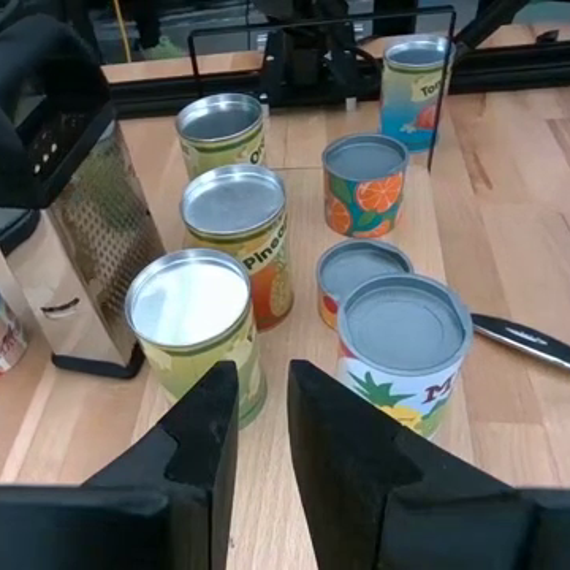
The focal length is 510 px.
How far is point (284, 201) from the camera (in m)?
0.311
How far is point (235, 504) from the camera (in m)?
0.292
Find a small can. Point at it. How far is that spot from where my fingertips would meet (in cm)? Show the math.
Where the fingertips would meet: pixel (259, 380), depth ~ 11.0 cm
Small can: pixel (219, 124), depth ~ 38.9 cm
Forward = object depth - fingertip depth = 38.9 - 11.0 = 27.9 cm
Right of the fingertips ~ -0.4 cm
Down from the fingertips ~ -14.5 cm
Distance = sqrt(forward**2 + right**2 + down**2) = sqrt(27.9**2 + (-0.4)**2 + (-14.5)**2) = 31.4 cm
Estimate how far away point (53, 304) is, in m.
0.370
